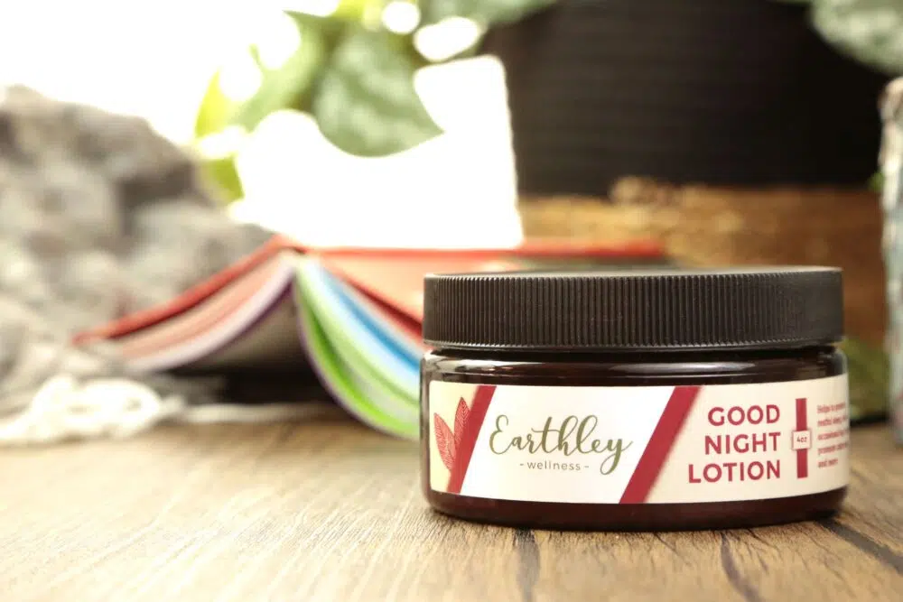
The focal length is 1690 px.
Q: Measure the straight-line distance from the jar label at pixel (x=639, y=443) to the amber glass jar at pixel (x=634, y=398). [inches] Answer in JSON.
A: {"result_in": 0.3}
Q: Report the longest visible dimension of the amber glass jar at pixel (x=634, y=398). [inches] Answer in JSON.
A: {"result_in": 3.0}
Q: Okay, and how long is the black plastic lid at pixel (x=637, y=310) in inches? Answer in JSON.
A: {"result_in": 2.9}
